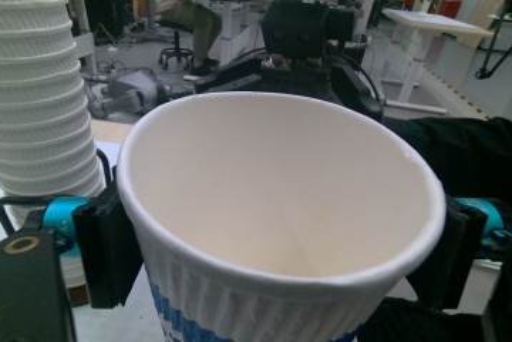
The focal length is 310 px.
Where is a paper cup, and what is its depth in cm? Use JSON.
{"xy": [243, 231], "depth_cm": 11.8}
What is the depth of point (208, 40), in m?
2.88
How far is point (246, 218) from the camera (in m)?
0.12
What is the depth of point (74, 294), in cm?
30.2
